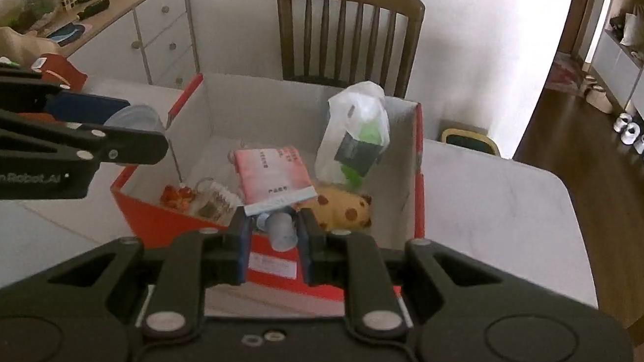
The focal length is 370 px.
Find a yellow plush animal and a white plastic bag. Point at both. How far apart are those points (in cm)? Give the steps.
Yellow plush animal: pixel (336, 208), depth: about 33.6 cm
White plastic bag: pixel (355, 139), depth: about 36.5 cm
Offset across the image: about 6.8 cm
Depth offset = 36.5 - 33.6 = 2.9 cm
Distance = sqrt(offset across the image^2 + depth offset^2) = sqrt(6.8^2 + 2.9^2) = 7.4 cm
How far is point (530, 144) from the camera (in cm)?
159.9
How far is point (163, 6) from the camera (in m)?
1.07
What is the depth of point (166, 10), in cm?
109.2
